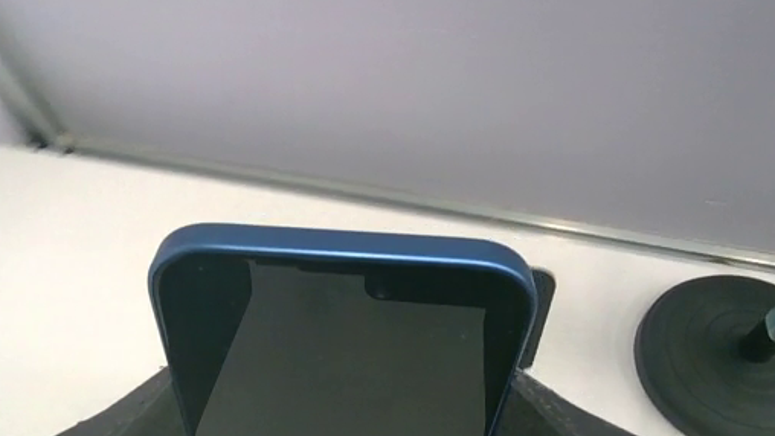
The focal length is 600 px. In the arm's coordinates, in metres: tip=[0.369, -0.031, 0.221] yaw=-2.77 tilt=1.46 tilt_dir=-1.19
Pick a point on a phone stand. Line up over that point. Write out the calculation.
Phone stand: pixel (731, 349)
Spot straight below the gripper: (339, 378)
Offset right in the picture ≈ 0.195 m
Offset up in the picture ≈ 0.093 m
Picture right, in the arm's axes = (cos(yaw), sin(yaw)) = (cos(-2.77), sin(-2.77)) = (-0.932, -0.363)
Picture up, in the arm's axes = (-sin(yaw), cos(yaw)) = (0.363, -0.932)
Move = offset right * picture right + offset up * picture up = 0.195 * (-0.932, -0.363) + 0.093 * (0.363, -0.932) = (-0.148, -0.157) m
New position = tip + move = (0.369, -0.031) + (-0.148, -0.157) = (0.221, -0.188) m
Distance to move = sqrt((-0.148)^2 + (-0.157)^2) = 0.216 m
Lined up to begin with (within 0.02 m)? 0.216 >= 0.02, so no
